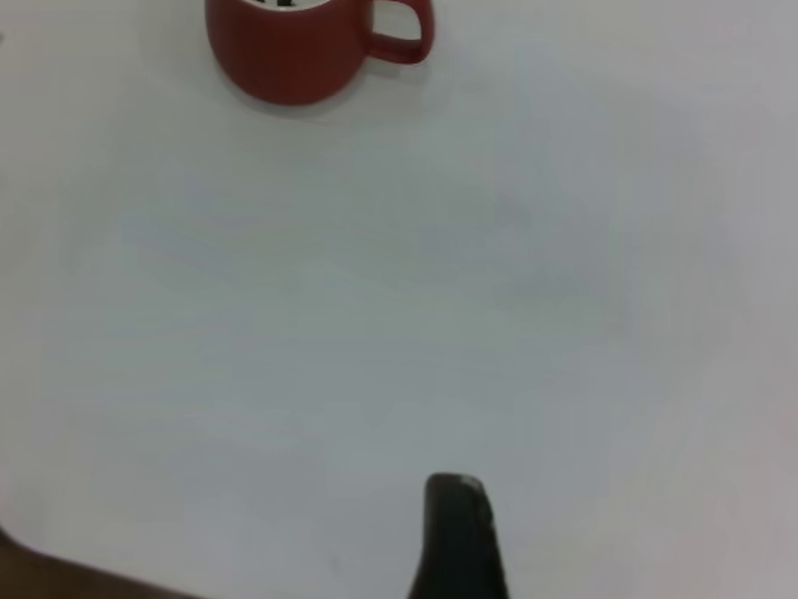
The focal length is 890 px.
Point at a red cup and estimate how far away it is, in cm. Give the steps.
Pixel: (289, 19)
Opposite edges: (205, 18), (434, 18)
Apparent size = 434 - 205 = 229 px
Physical size ≈ 12.3 cm
Distance = focal length × physical size / apparent size = 890 × 12.3 / 229 = 47.8 cm
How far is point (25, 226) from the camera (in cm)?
48.6
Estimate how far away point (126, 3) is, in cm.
53.3
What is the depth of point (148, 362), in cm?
46.4
